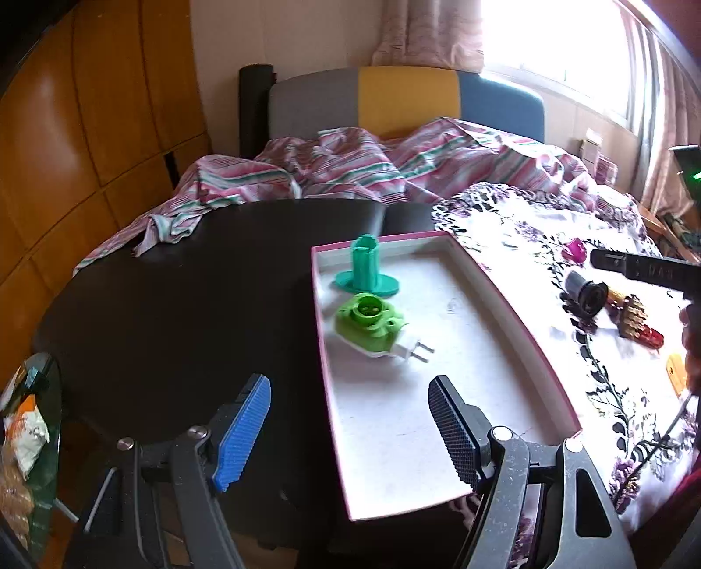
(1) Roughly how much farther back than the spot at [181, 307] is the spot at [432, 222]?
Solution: 10.1 centimetres
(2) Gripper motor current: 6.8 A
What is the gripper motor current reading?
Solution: 6.8 A
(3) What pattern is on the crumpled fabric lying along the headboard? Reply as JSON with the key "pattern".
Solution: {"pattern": "striped"}
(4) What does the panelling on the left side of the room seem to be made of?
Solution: Wood
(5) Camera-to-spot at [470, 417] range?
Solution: 7.9 centimetres
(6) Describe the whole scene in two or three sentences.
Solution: Two dark gripper arms reach over a dark surface and a white, pink-rimmed tray holding a green stand-like piece and a green and white plug-in device. Behind them are crumpled striped fabric and a headboard in grey, yellow and blue, beside a bright curtained window. Several small items lie on a floral cloth to the right.
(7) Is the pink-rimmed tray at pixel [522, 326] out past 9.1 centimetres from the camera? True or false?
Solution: true
